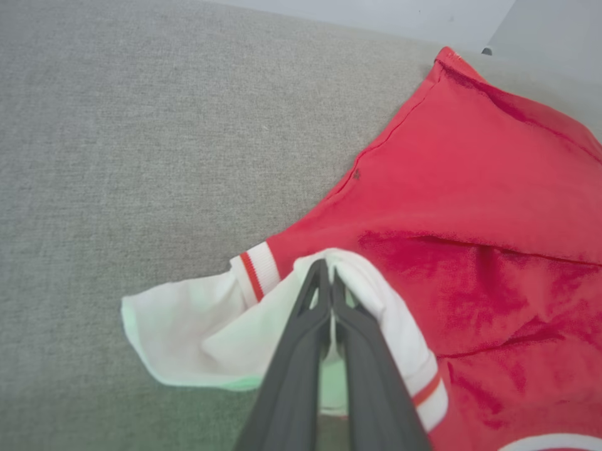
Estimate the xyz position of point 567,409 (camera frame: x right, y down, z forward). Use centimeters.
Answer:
(14.5, 10.2, 14.9)

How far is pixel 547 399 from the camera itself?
0.482ft

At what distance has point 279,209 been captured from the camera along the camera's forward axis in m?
0.18

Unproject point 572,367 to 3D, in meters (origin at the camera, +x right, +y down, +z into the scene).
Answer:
(0.155, 0.082, 0.156)

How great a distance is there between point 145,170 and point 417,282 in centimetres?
16.9

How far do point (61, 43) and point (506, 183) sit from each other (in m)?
0.34

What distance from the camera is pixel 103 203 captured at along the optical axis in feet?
0.56

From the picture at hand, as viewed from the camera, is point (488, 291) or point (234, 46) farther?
point (234, 46)

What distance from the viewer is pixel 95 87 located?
20.8cm

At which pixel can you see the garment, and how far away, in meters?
[500, 219], 0.185 meters

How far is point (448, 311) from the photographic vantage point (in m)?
0.17

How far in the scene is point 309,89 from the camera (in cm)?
24.4

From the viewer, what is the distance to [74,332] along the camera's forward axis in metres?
0.14

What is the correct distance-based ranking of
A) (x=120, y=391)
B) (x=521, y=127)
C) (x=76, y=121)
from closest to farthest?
1. (x=120, y=391)
2. (x=76, y=121)
3. (x=521, y=127)

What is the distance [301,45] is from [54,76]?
7.23 inches

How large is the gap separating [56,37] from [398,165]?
0.26 m

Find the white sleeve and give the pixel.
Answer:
(199, 326)

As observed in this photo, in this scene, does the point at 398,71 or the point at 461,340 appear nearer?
the point at 461,340

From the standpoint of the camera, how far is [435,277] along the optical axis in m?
0.17
